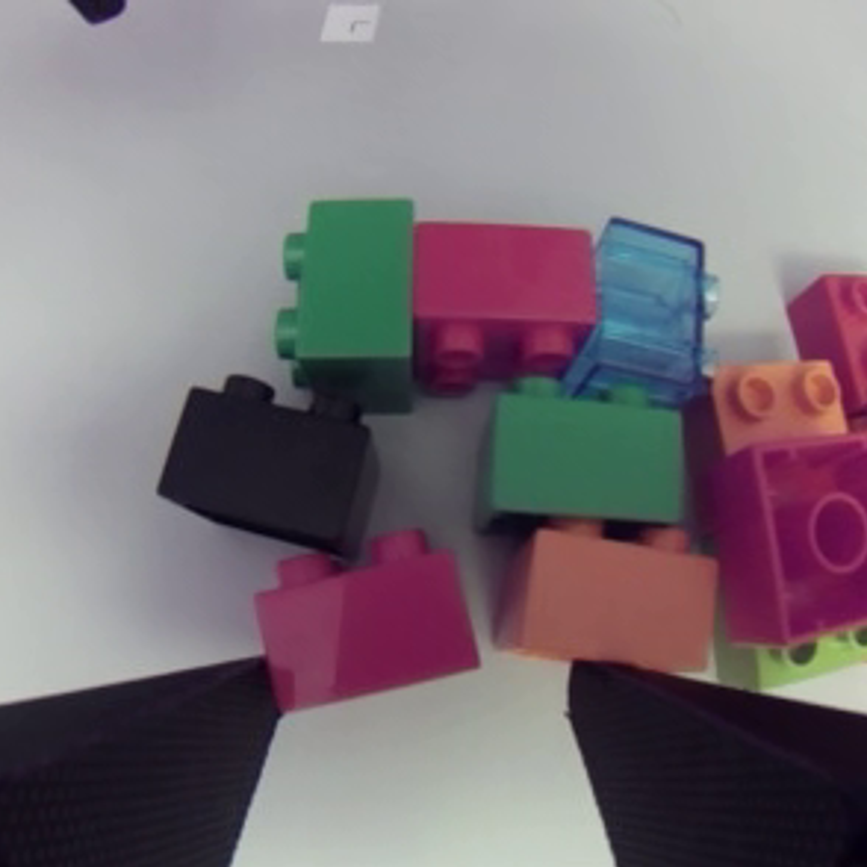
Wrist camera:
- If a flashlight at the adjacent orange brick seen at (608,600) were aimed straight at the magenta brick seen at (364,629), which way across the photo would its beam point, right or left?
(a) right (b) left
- (b) left
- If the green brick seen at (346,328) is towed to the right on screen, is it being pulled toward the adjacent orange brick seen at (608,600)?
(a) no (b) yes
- (b) yes
